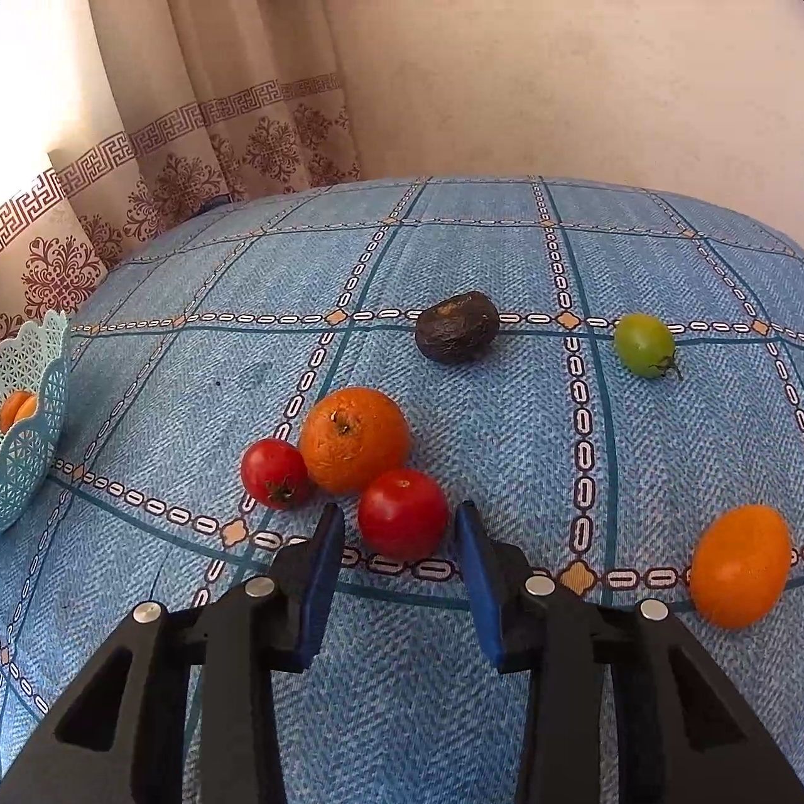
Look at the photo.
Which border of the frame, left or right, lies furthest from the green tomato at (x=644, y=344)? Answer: Left.
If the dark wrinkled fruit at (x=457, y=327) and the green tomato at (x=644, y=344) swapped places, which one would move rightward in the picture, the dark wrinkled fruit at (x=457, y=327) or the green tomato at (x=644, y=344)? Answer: The dark wrinkled fruit.
